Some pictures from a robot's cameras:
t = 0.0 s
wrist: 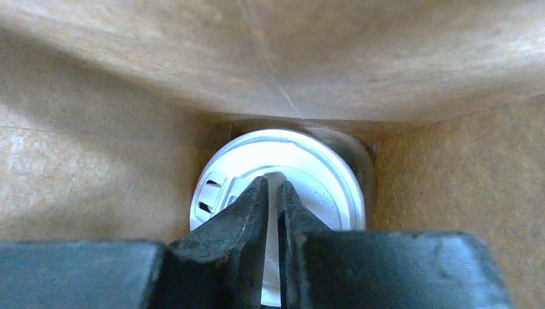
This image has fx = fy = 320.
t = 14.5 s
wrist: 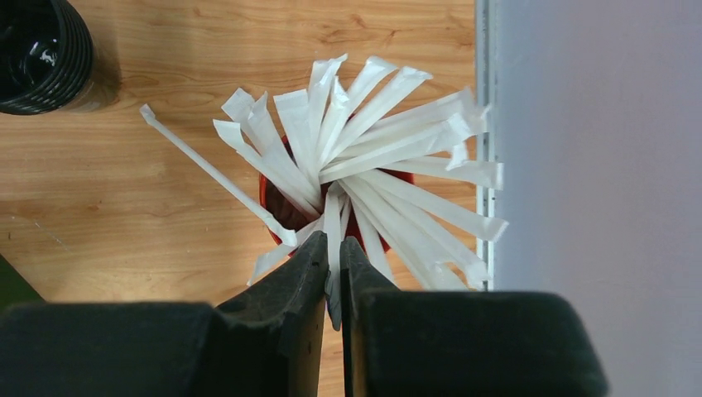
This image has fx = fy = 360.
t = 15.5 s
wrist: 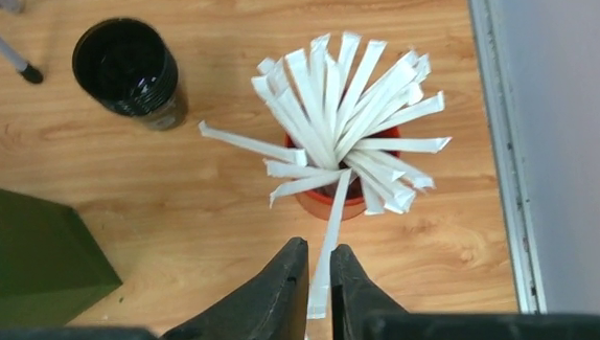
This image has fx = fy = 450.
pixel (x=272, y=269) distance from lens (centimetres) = 11.3
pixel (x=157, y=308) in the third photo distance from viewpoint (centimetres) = 52.0
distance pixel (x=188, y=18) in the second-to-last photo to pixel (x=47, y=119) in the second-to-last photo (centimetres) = 15.7
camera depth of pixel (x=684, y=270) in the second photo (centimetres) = 27.5
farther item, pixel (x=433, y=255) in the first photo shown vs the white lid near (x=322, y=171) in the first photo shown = white lid near (x=322, y=171) in the first photo shown
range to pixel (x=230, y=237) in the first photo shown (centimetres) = 8.2
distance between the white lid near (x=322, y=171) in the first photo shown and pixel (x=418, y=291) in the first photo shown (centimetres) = 12.7
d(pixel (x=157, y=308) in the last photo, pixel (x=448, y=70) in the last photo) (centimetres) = 46.2
